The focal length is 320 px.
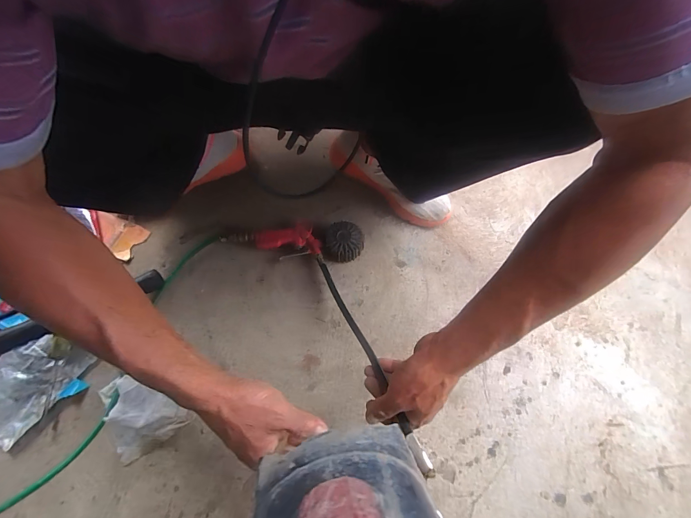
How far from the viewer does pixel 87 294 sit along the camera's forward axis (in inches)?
10.77

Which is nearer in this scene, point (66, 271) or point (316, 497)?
point (316, 497)

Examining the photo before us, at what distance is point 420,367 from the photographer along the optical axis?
1.094ft

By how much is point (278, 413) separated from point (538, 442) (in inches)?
15.94

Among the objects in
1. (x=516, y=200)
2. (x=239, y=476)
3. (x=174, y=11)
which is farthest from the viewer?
(x=516, y=200)

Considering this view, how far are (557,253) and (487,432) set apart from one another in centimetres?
33.8

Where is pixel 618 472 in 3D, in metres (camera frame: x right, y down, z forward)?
(0.394, 0.308, 0.464)

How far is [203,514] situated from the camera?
43.2 cm

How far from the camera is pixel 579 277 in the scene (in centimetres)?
26.0

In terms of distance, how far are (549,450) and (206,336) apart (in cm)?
54.7

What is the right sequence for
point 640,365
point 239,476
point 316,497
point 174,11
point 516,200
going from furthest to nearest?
1. point 516,200
2. point 640,365
3. point 239,476
4. point 174,11
5. point 316,497

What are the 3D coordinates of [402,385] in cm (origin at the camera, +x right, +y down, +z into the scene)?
(6.1, 13.4, 34.1)

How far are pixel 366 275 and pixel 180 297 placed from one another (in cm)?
32.0

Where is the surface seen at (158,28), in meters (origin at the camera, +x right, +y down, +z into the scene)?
(-0.140, -0.172, 0.240)

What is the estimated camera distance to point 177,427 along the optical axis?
462 millimetres

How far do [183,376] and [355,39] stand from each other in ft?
1.20

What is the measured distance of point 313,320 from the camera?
1.772 ft

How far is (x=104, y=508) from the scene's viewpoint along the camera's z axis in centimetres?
43.1

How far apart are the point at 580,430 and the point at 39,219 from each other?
2.324ft

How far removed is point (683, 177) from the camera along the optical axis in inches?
8.62

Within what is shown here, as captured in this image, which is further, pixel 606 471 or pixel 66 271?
pixel 606 471

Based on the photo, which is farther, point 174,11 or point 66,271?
point 66,271

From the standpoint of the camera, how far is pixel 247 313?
1.772 ft
